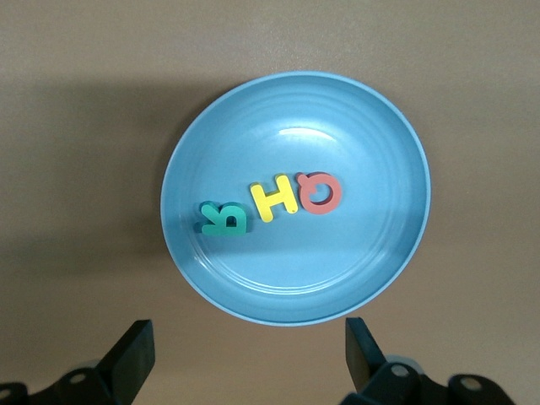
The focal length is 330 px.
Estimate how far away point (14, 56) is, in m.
0.210
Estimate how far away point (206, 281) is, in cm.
25.7
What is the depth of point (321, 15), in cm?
21.8
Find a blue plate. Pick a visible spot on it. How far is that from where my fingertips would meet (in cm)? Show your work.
Where the fingertips would meet: pixel (250, 322), depth ≈ 16.4 cm
Blue plate: pixel (384, 152), depth ≈ 24.5 cm
Forward = object depth − fingertip depth = 24.5 − 16.4 = 8.1 cm
Right of the fingertips ≈ 9.5 cm
Down from the fingertips ≈ -9.8 cm
Total distance = √(forward² + right² + down²) = √(8.1² + 9.5² + (-9.8)²) = 15.9 cm
